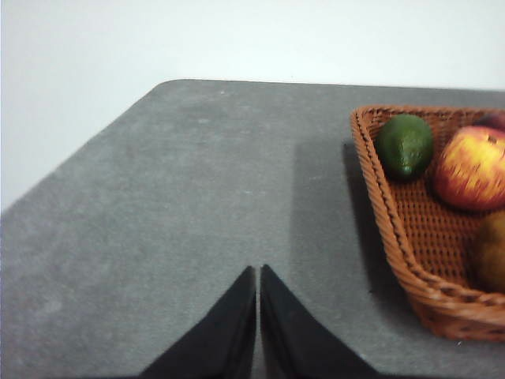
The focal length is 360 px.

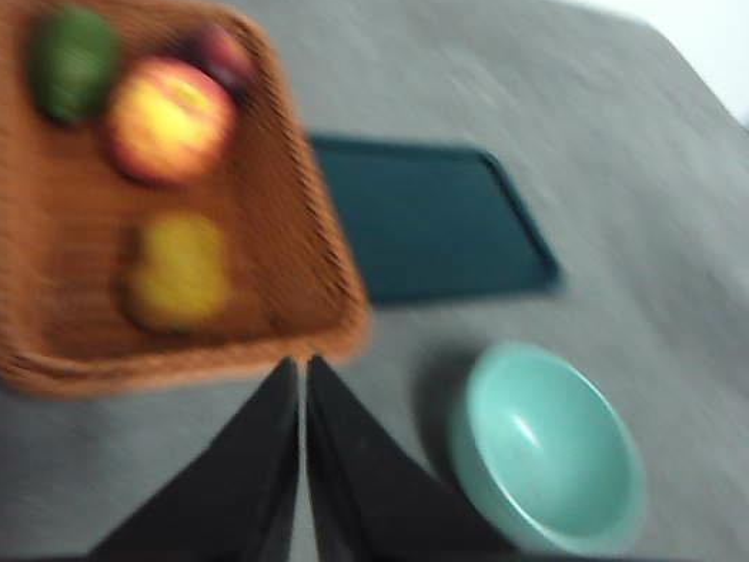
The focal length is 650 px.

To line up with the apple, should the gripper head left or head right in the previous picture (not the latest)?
Right
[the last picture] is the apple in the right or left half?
Left
